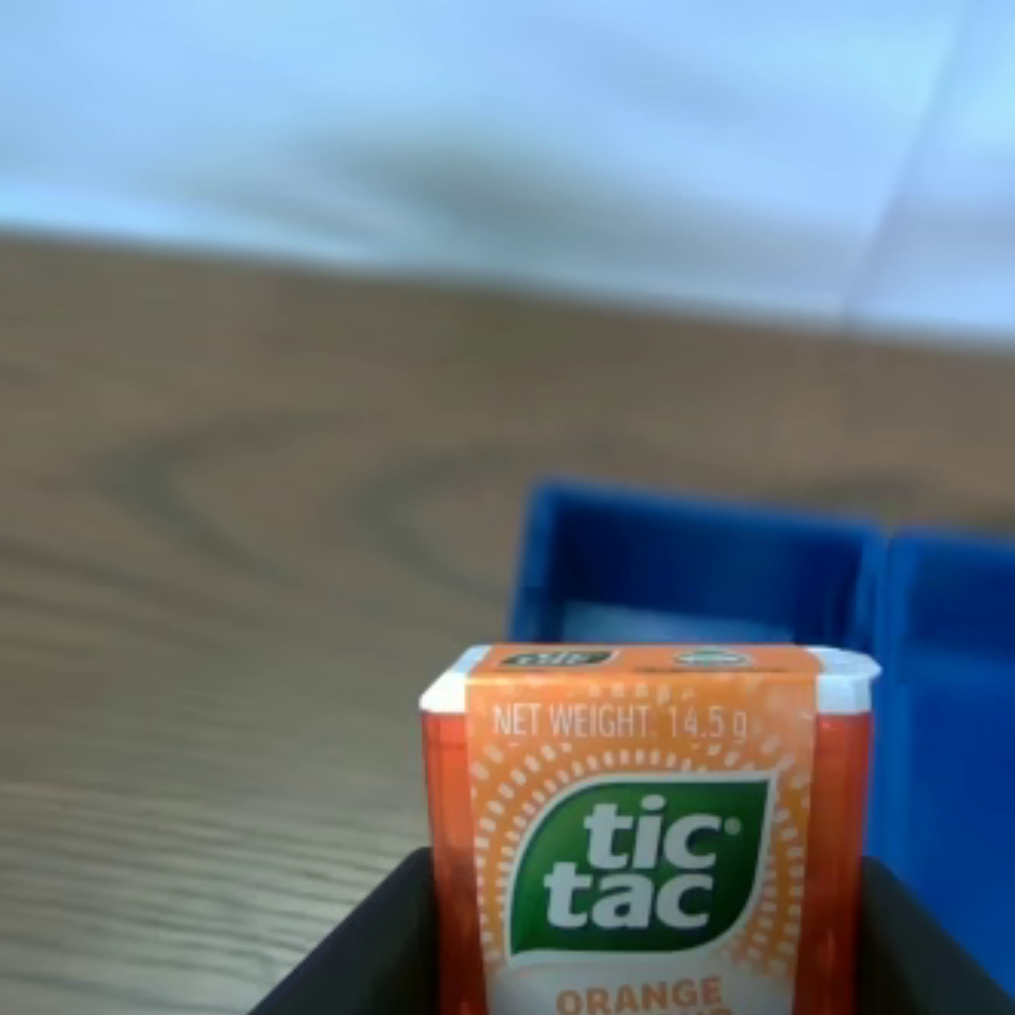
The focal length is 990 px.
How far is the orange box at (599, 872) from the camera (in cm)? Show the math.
Physical size ≈ 3.3 cm
Edge pixels: (435, 872), (857, 872)
Apparent size = 857 - 435 = 422 px
Distance = focal length * physical size / apparent size = 990 * 3.3 / 422 = 7.7 cm
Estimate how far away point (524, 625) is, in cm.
25.8
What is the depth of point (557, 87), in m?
0.285
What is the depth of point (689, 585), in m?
0.309
